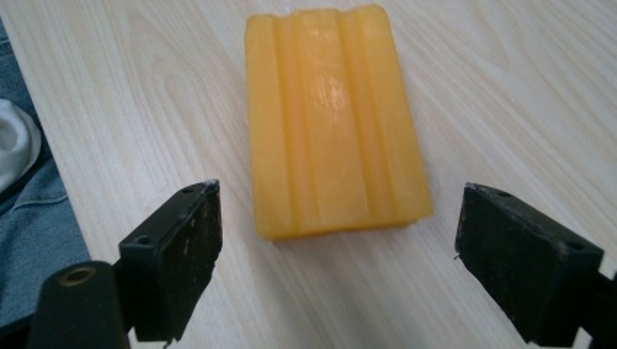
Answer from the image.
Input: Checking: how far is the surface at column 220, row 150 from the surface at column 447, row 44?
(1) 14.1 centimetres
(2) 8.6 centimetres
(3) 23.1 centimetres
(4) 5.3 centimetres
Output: (1) 14.1 centimetres
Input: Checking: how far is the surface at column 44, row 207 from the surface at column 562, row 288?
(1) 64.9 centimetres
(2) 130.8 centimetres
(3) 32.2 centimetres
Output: (3) 32.2 centimetres
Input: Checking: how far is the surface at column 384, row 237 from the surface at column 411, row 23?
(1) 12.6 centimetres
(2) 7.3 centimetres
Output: (1) 12.6 centimetres
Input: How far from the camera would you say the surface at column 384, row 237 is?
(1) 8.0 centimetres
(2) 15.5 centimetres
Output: (2) 15.5 centimetres
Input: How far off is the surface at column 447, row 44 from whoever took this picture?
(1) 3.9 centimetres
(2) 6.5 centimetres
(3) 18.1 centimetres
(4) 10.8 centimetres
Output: (3) 18.1 centimetres
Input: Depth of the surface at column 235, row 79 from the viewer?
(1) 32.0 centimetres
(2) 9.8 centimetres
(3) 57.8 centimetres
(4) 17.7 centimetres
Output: (4) 17.7 centimetres
